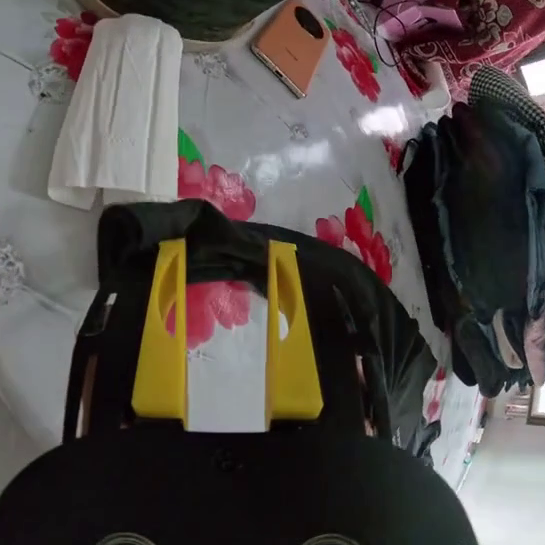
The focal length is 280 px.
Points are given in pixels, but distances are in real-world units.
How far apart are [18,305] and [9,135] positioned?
0.10 metres

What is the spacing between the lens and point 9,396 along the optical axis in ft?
0.36

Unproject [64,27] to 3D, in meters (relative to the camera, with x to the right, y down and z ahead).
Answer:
(-0.148, -0.178, 0.116)

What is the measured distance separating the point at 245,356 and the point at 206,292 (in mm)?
67

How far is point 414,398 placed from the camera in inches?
20.31

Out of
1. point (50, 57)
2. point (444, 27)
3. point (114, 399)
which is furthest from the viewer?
point (444, 27)

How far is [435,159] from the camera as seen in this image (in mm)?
493

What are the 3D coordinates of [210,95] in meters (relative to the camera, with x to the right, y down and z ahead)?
(-0.052, -0.156, 0.212)

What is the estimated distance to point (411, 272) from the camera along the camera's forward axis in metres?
0.49

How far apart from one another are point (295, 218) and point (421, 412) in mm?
592

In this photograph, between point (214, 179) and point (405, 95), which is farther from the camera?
point (405, 95)

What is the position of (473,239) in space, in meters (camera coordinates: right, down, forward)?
(0.379, -0.051, 0.455)

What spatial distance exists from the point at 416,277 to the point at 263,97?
0.43m

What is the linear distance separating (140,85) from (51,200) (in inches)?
3.49

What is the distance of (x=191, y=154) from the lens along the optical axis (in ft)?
0.66

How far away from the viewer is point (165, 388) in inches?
2.54

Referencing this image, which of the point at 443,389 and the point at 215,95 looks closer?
the point at 215,95

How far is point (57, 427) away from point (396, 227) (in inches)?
19.58

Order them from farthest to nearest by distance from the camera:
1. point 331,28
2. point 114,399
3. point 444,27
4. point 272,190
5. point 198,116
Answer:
point 444,27 > point 331,28 > point 272,190 > point 198,116 > point 114,399

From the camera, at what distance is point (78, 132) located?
11.5cm

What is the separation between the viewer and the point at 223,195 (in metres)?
0.22

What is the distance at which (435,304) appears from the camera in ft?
1.89

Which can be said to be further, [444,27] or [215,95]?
[444,27]
